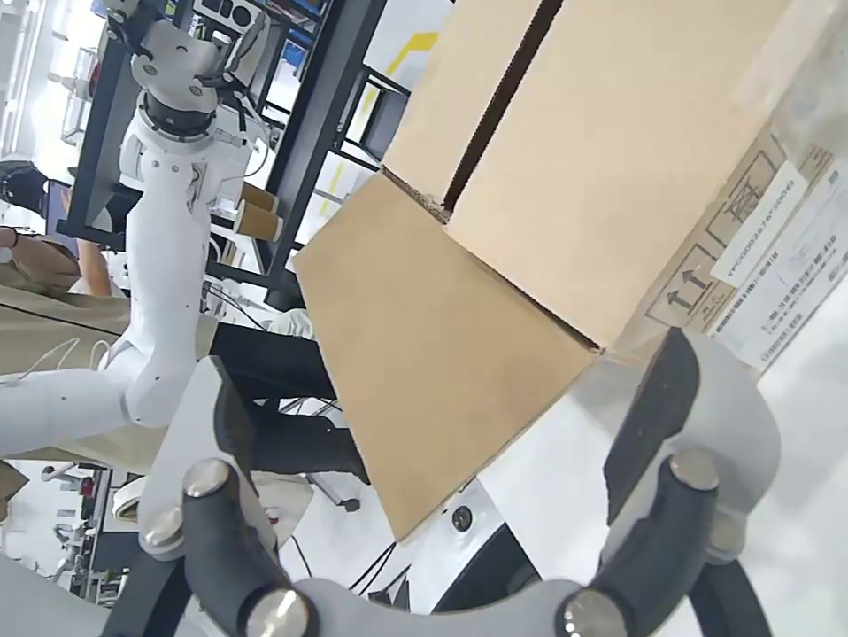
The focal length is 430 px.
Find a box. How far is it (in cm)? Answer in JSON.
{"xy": [573, 194], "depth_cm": 19.2}
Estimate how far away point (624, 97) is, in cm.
18.1
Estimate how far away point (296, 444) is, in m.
1.084
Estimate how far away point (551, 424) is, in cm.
39.0
